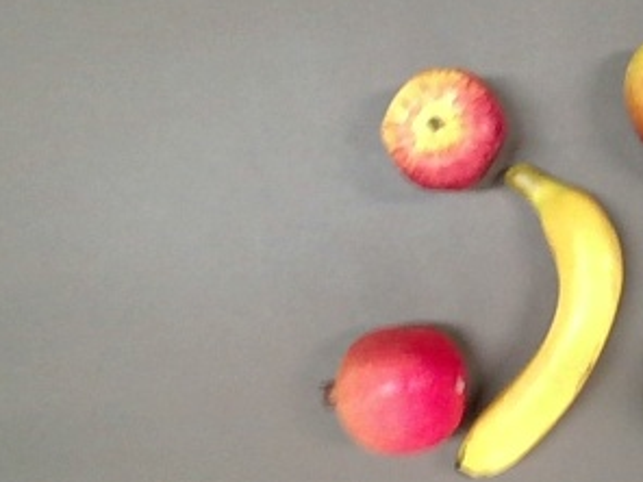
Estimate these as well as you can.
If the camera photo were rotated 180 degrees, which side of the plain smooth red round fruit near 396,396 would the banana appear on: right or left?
left
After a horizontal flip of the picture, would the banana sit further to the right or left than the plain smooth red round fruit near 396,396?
left
